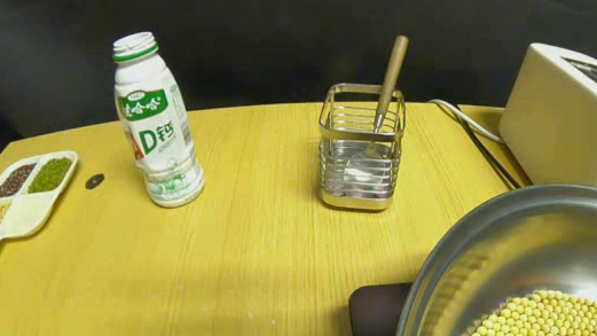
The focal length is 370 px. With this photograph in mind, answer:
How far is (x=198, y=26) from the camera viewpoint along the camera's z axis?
53.8 centimetres

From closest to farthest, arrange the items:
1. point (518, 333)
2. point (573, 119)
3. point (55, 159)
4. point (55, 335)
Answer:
1. point (518, 333)
2. point (55, 335)
3. point (573, 119)
4. point (55, 159)

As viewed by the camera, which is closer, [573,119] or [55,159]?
[573,119]

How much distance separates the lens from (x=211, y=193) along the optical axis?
15.74 inches

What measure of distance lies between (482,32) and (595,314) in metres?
0.551

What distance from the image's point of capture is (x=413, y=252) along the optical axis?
0.309 meters

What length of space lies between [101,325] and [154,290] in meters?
0.063

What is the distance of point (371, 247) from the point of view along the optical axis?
0.318 m

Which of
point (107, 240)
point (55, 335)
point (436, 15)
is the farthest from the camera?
point (436, 15)

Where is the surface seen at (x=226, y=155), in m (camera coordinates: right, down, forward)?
(-0.091, -0.020, 0.460)

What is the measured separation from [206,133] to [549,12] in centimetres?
63.7

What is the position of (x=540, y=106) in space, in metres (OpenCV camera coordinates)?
(0.269, -0.095, 0.352)

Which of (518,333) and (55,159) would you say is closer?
(518,333)

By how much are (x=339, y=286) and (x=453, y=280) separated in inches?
5.28

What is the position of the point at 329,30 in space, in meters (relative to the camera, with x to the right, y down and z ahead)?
(0.041, -0.255, 0.559)

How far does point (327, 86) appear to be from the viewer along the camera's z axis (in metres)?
0.624

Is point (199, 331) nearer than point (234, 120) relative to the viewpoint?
Yes

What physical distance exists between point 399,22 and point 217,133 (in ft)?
1.139

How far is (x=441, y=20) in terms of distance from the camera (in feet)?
1.765

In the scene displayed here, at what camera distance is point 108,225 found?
0.368m

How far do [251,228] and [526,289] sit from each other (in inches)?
9.87

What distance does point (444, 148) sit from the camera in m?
0.446

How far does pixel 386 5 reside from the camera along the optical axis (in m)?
0.529
